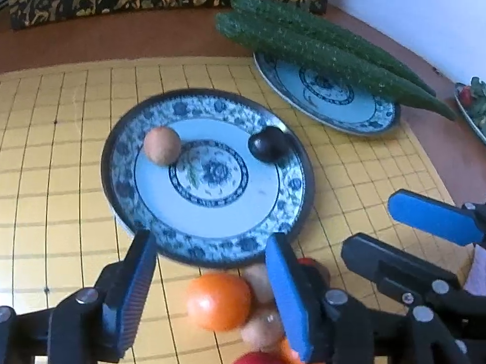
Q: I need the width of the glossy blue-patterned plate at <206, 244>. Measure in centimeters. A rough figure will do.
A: 15 cm.
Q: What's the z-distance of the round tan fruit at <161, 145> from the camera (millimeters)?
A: 195 mm.
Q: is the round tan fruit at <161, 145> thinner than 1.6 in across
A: Yes.
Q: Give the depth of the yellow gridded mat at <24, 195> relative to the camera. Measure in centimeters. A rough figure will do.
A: 18 cm.
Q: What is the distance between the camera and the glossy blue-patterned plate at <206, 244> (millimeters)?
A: 178 mm.
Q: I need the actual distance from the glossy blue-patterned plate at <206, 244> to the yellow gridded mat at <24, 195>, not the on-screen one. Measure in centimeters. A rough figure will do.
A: 13 cm.
